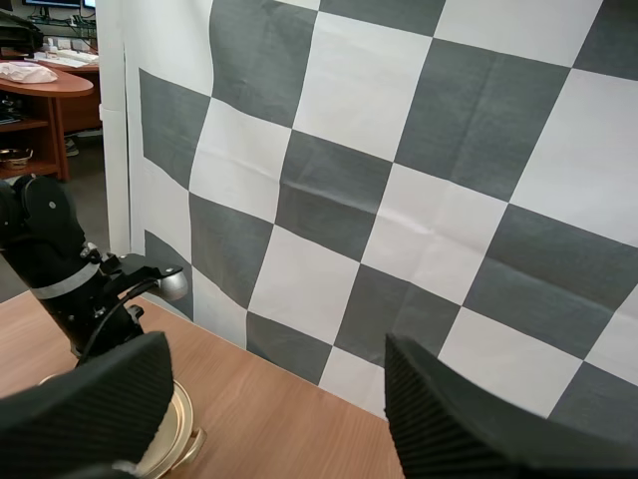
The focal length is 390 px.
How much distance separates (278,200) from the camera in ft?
2.000

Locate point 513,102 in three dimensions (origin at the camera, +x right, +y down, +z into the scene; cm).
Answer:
(22.3, -16.4, 44.4)

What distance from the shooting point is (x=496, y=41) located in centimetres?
43.7

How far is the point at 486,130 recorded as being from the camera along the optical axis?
18.26 inches

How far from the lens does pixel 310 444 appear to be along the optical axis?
563mm

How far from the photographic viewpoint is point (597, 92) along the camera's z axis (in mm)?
407

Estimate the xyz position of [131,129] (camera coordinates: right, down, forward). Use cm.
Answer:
(-35.2, -21.2, 71.1)

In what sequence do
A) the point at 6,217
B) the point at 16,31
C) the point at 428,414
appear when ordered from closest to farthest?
1. the point at 428,414
2. the point at 6,217
3. the point at 16,31

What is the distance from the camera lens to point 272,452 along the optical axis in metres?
0.541

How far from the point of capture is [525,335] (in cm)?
50.5

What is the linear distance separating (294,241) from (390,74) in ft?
0.927

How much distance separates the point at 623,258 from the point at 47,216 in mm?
587

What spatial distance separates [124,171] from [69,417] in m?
0.783

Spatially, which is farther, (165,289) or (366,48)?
(366,48)

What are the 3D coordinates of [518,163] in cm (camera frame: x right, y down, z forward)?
(23.5, -9.6, 45.7)

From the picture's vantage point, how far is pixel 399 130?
0.509 m

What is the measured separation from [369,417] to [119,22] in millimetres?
761

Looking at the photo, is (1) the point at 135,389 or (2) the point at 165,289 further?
(2) the point at 165,289

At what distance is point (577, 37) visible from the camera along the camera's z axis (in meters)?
0.405

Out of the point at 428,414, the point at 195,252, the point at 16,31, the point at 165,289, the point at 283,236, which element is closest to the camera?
the point at 428,414

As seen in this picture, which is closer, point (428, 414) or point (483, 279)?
point (428, 414)

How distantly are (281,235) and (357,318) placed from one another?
18.1 cm

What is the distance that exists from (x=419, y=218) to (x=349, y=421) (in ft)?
1.110
